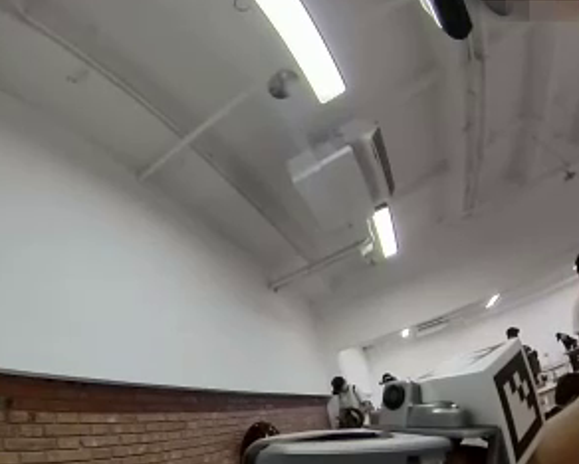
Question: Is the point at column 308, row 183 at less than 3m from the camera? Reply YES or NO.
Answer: YES

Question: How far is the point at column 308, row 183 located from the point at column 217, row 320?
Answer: ~1.35m

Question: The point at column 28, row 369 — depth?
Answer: ~0.80m

